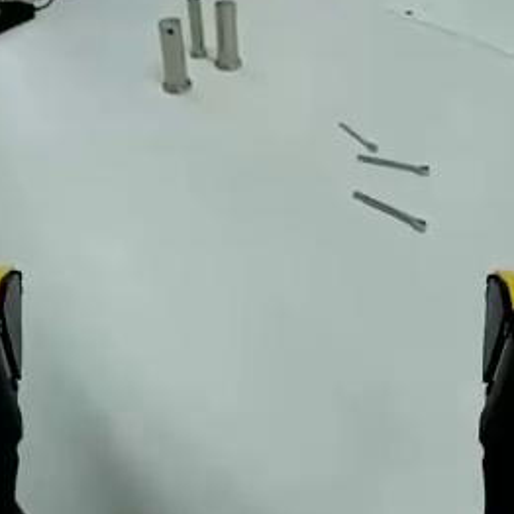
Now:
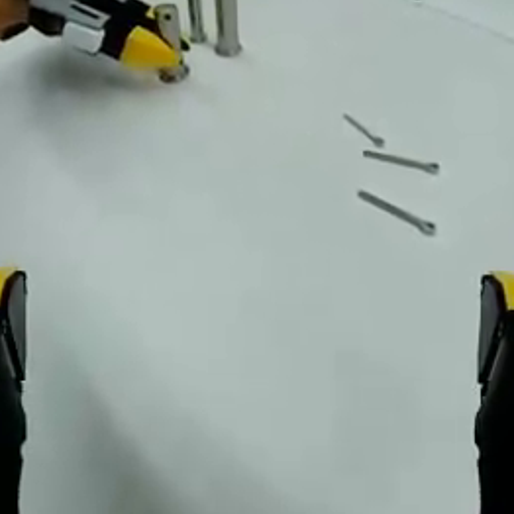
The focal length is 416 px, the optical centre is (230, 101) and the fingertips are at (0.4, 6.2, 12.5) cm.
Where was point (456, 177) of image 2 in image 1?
[445, 180]
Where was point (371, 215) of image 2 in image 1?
[365, 216]
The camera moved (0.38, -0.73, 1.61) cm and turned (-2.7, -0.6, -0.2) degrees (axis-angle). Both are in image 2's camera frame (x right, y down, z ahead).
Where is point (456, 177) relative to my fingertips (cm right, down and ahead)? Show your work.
Same point in image 1: (445, 180)
Lens distortion: noticeable, but triangulation still works here
Corrected for the turn = (445, 180) rotated by (2.7, 0.6, 0.2) degrees = (449, 161)
Shift in y = 161 - 177 = -16 px
Pixels from centre = 161 - 101 = 60 px
Depth = (focal length · move down - pixels from centre · move ahead) / shift = (416 · (-0.73) - 60 · 1.61) / (-16) = (-303.68 - 96.6) / (-16) = -400.28 / (-16) = 25.0 cm
Right of the camera ≈ 15.3 cm
Down from the camera ≈ 5.2 cm
From the fingertips = (right, down, depth) - fingertips = (15.3, 5.2, 25.0) - (0.4, 6.2, 12.5) = (14.9, -1.0, 12.5) cm
Between the fingers? no
